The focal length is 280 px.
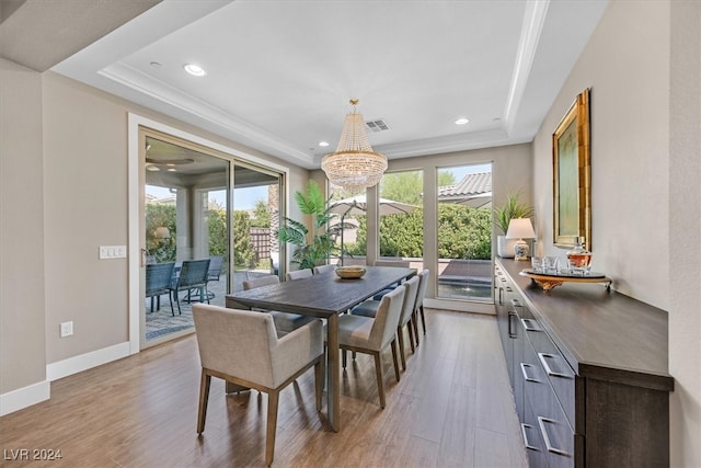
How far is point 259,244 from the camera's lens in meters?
4.88

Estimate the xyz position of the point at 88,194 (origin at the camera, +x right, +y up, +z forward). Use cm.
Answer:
(-246, 37, 263)

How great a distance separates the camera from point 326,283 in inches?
110

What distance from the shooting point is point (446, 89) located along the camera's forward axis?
3018 millimetres

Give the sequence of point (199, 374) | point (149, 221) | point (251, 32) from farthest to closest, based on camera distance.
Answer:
point (149, 221) → point (199, 374) → point (251, 32)

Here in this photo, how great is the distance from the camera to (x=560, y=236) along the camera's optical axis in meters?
2.59

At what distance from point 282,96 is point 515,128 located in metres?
2.99

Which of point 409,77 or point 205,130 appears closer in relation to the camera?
point 409,77

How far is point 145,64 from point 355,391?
3.43 metres

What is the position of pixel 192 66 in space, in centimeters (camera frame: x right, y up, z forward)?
(-146, 155, 260)

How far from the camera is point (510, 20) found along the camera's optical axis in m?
2.03

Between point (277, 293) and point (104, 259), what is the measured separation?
1.90 m

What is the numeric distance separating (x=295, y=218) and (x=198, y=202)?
206 cm

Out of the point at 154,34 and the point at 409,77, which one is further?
the point at 409,77

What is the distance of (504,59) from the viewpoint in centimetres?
250

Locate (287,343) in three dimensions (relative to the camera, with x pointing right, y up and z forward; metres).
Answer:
(-0.37, -0.63, 1.63)

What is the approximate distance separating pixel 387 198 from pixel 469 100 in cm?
233

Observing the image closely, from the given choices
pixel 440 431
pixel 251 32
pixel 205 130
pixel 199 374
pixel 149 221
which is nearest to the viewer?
pixel 440 431

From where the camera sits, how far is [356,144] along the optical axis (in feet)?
10.6

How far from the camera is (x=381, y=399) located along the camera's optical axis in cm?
202

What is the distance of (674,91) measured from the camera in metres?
0.76

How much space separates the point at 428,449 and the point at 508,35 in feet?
9.70
